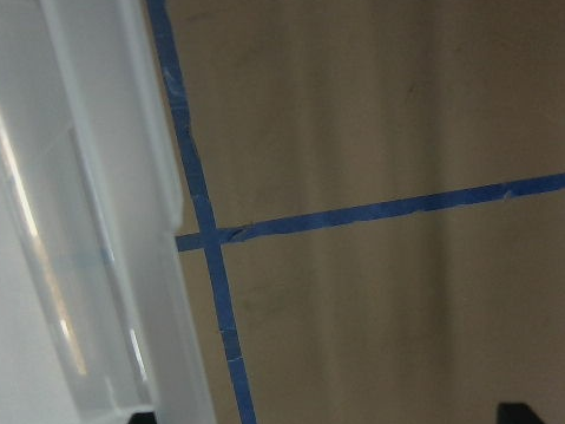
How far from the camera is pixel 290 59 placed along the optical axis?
0.939ft

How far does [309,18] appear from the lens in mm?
280

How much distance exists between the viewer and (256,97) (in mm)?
292

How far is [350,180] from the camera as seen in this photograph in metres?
0.310

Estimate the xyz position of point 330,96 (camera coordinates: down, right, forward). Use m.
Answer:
(-0.062, 0.026, 0.293)

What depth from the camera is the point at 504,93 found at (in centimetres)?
29.7

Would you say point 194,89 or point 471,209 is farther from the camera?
point 471,209

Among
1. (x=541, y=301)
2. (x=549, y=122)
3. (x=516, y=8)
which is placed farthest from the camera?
(x=541, y=301)

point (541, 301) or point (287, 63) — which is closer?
point (287, 63)

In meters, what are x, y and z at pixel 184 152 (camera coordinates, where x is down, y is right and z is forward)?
(-0.032, -0.054, 0.301)

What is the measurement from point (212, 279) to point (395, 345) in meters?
0.125

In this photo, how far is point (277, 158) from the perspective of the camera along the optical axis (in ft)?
0.997

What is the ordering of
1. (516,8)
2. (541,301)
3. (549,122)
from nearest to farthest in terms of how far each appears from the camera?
(516,8) → (549,122) → (541,301)

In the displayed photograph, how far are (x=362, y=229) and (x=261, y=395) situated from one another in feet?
0.428

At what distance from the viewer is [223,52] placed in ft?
0.931

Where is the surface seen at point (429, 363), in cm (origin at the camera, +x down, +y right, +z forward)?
(9.9, 9.6, 35.4)

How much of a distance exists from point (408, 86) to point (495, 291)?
0.141 metres

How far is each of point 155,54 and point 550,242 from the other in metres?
0.253

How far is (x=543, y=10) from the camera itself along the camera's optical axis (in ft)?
0.927

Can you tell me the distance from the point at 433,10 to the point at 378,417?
0.847 feet

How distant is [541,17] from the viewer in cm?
28.4

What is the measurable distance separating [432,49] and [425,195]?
0.081 m

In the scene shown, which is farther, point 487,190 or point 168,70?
point 487,190
